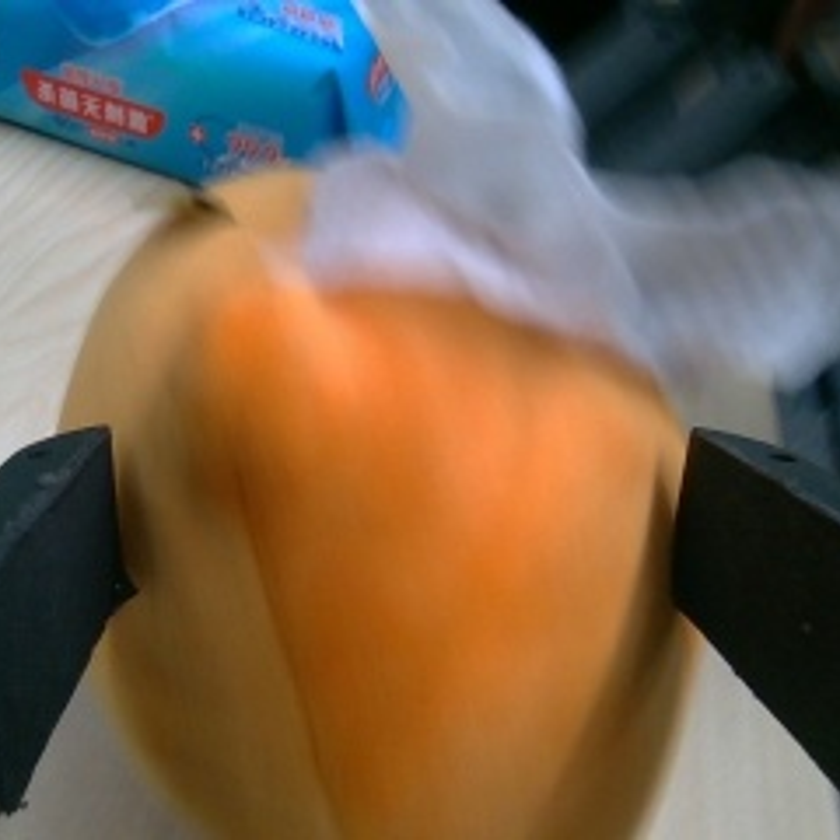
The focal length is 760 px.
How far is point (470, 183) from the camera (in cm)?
9.4
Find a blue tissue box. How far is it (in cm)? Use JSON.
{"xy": [208, 89], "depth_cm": 27.5}
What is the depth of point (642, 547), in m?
0.089
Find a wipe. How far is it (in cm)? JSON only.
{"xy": [719, 271], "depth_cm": 10.1}
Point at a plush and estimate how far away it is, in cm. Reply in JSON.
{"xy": [393, 659], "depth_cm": 7.7}
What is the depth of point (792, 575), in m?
0.076
